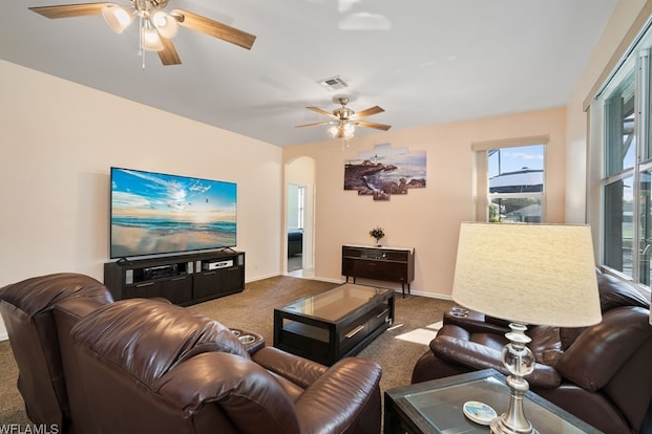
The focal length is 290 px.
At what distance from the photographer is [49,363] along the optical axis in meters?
1.25

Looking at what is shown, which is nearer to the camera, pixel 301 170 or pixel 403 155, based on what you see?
pixel 403 155

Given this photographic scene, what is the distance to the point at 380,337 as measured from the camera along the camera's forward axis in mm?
3071

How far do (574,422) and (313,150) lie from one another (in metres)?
5.40

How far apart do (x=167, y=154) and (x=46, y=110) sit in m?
1.34

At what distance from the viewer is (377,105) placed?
3.86 meters

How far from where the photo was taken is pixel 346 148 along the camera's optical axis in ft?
18.0

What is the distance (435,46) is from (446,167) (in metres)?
2.39

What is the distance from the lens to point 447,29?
7.69ft

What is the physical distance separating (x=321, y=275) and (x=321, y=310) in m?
3.06

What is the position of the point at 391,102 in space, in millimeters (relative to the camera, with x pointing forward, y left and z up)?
(3767, -851, 1506)

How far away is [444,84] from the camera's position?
3274mm

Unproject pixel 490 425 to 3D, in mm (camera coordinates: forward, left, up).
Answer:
(1016, -584, -740)

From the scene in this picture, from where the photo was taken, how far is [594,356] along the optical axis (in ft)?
4.22

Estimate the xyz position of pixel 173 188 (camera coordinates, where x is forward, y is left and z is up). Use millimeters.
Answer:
(4071, 2188, 412)

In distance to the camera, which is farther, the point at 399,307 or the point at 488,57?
the point at 399,307

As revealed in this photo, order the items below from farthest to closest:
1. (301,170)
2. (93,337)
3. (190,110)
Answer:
(301,170) → (190,110) → (93,337)

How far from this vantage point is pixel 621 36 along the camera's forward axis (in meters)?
2.07

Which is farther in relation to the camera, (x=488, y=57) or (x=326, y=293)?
(x=326, y=293)

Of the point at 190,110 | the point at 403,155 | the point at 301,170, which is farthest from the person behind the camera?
the point at 301,170

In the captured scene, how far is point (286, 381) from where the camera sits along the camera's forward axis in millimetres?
1428

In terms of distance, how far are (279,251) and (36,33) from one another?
184 inches

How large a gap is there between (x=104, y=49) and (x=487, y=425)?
3858 mm
